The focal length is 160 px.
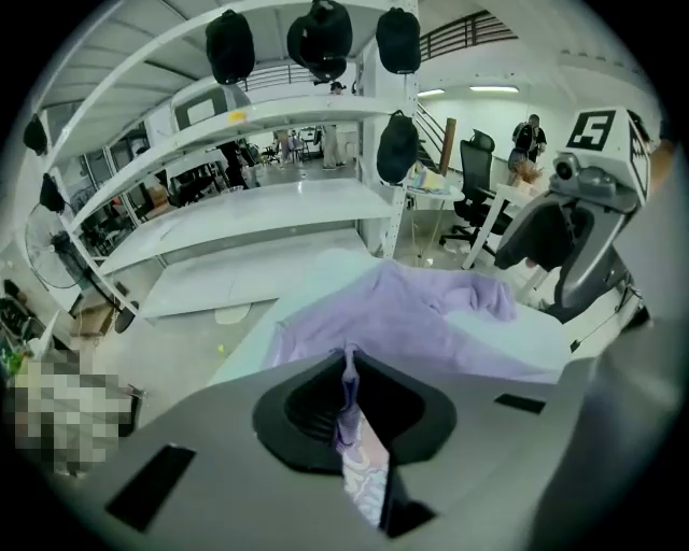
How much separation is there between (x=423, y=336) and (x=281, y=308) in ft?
0.73

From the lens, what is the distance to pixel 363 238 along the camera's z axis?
4.393 feet

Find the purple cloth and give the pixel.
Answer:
(348, 378)

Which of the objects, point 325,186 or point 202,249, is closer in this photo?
point 325,186

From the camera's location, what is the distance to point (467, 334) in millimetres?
206

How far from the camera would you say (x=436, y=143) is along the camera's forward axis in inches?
108.30

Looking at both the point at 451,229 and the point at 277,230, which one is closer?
the point at 277,230

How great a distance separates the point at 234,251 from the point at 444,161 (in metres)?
3.99

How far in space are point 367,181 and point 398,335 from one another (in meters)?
1.05

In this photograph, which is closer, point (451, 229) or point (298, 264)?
point (298, 264)

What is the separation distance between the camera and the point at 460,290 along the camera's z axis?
10.13 inches

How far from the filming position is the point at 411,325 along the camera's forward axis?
0.21 m

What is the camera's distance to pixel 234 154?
1466 millimetres

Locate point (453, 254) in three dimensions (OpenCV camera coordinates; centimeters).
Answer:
(107.2, -19.3, 141.6)

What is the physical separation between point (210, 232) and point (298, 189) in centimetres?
52.9

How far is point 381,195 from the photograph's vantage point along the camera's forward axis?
798mm

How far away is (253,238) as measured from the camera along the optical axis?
1.26 metres

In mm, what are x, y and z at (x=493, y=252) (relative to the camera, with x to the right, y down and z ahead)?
(1463, -214, 1258)
